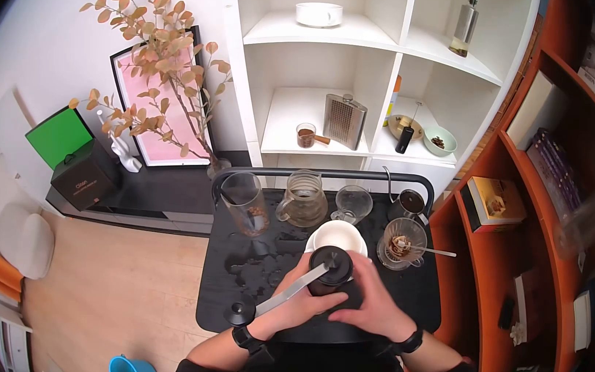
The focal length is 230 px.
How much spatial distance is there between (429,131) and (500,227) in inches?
18.38

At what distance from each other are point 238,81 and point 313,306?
496 mm

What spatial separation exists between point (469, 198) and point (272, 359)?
31.76 inches

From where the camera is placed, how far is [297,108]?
846mm

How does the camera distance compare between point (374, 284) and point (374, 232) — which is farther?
point (374, 232)

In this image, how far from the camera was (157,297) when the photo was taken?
43.08 inches

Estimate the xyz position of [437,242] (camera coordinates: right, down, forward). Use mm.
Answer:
(656, 258, 885)

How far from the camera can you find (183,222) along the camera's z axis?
1.172m

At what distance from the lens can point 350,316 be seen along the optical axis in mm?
262

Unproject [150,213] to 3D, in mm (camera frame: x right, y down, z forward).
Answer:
(-875, 152, 1125)

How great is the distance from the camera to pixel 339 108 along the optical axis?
606mm

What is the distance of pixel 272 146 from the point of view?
0.703m

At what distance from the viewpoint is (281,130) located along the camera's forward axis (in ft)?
2.479

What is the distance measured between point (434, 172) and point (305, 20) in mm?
646

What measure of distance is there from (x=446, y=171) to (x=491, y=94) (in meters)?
0.343

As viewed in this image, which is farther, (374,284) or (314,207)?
(314,207)

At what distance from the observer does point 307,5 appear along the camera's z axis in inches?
15.91

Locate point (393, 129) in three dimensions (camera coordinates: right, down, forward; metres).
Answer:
(0.322, -0.192, 0.695)

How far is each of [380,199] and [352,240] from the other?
0.196 metres

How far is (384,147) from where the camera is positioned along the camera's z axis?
2.273 ft
